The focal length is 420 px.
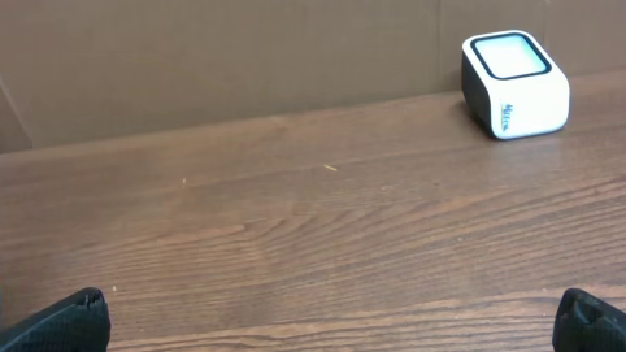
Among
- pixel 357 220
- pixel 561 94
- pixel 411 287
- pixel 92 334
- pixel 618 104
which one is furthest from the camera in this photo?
pixel 618 104

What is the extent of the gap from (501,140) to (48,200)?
53.7cm

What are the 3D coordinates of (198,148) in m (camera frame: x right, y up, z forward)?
(-0.154, 0.037, 0.573)

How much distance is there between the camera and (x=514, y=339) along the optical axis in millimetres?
266

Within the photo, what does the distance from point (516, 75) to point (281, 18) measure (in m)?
0.309

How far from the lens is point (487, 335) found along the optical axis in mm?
271

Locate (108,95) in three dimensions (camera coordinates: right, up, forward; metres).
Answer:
(-0.307, 0.121, 0.638)

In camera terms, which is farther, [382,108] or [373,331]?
[382,108]

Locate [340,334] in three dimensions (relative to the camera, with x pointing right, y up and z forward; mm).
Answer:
(19, -108, 290)

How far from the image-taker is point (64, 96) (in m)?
0.642

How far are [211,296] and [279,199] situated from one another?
0.132m

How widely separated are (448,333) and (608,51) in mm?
539

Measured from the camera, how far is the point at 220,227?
41.4cm

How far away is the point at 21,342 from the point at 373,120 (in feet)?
1.729

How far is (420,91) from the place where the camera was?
0.621m

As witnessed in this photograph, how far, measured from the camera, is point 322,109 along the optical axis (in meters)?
0.625

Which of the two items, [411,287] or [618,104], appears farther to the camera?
[618,104]

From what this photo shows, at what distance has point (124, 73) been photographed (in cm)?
61.8

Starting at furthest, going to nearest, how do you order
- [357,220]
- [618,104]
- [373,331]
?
[618,104] → [357,220] → [373,331]

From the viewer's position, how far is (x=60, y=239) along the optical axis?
0.438 m

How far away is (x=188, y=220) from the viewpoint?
43.2 centimetres

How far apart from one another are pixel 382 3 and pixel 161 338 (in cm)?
47.2

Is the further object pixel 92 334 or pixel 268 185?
pixel 268 185
